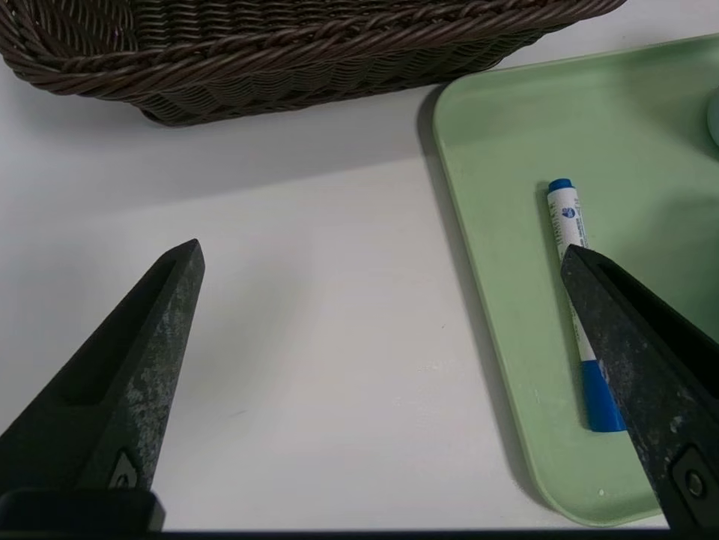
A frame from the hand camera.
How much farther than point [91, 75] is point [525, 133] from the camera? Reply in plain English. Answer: It's 11.8 centimetres deeper.
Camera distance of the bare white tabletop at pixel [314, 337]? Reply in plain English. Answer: Close to 27.3 centimetres.
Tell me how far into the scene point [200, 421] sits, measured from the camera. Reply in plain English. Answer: Close to 25.8 centimetres.
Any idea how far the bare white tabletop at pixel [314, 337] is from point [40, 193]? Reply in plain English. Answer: approx 18.9 centimetres
